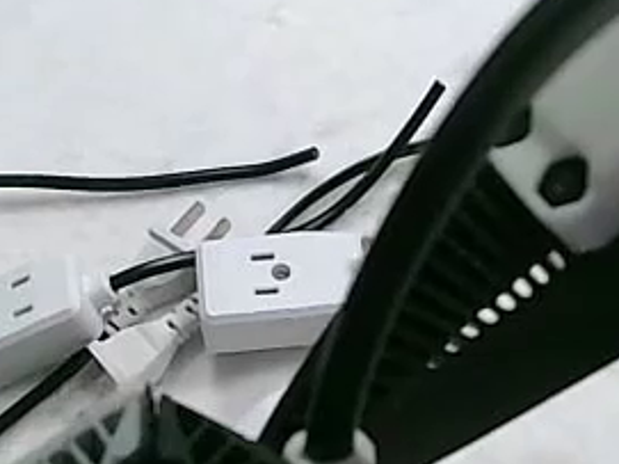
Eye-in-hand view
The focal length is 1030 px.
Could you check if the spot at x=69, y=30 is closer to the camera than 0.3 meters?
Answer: No.
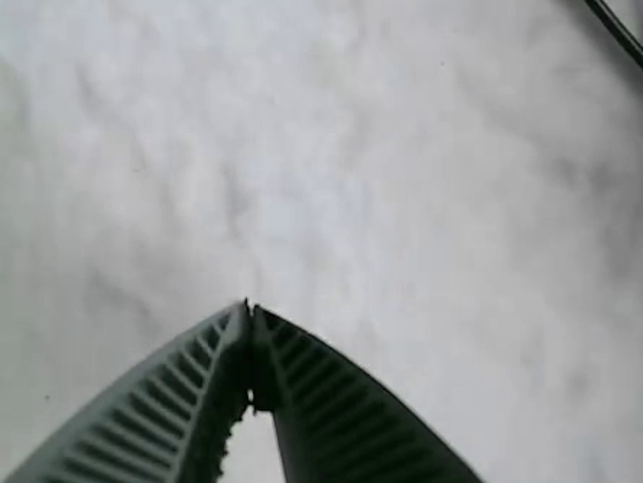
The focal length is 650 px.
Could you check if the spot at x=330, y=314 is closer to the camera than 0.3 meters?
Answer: Yes.
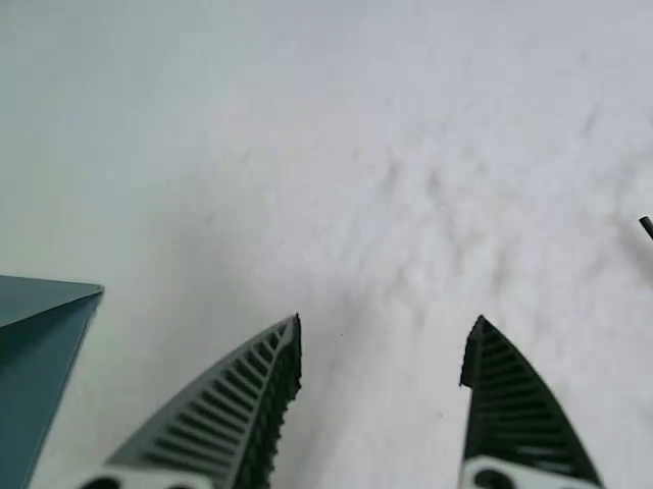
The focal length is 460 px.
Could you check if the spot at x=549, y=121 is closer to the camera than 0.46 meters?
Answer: Yes.
